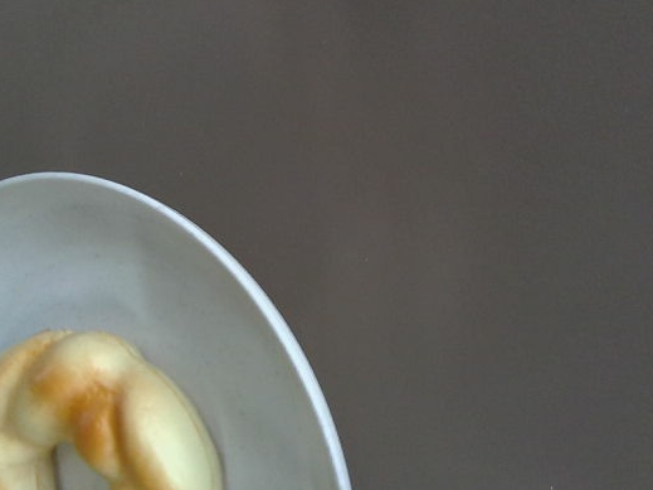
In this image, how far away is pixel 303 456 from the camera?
0.519 feet

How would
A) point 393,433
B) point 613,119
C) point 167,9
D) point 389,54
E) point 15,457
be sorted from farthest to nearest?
point 167,9
point 393,433
point 389,54
point 613,119
point 15,457

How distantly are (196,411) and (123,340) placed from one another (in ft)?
0.105

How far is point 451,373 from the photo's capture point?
334 mm

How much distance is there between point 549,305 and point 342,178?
13.3cm

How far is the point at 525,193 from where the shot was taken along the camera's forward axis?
0.309m

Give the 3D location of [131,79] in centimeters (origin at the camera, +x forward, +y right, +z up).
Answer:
(40.6, -14.0, 11.8)

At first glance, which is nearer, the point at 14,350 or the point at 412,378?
the point at 14,350

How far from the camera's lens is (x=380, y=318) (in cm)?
34.8

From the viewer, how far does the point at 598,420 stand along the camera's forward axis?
1.003 feet

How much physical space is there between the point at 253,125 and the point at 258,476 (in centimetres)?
25.1

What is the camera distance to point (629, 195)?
289 millimetres

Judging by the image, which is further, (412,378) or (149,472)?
(412,378)

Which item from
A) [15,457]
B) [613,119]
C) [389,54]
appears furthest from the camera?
[389,54]

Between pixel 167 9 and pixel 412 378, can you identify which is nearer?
pixel 412 378

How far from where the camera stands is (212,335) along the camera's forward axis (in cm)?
16.9

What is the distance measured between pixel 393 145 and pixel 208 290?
0.640ft

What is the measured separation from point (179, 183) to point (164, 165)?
0.018 meters

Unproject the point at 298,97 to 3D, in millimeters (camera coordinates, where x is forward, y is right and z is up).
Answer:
(355, -17, 91)

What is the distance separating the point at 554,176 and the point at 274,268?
173 mm

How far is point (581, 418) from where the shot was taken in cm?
30.9

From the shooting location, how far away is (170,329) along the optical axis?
0.574 ft

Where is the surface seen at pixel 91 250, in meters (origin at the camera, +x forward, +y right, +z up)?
(0.178, -0.073, -0.002)
